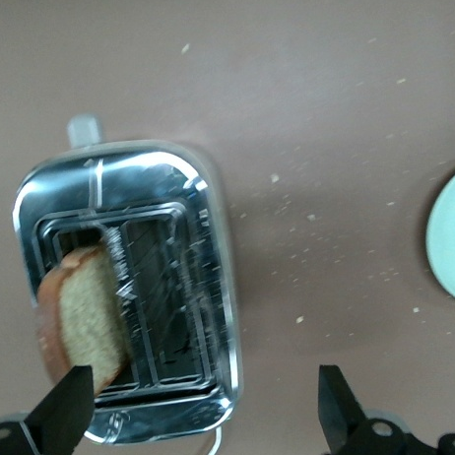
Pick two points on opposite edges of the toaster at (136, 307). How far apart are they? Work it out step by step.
Actual size ≈ 24.4 cm
Edge pixels: (104, 143), (162, 438)
Apparent size = sqrt((162 - 104)^2 + (438 - 143)^2) = 301 px
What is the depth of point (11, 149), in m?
0.444
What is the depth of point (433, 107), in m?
0.439
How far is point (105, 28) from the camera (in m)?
0.419
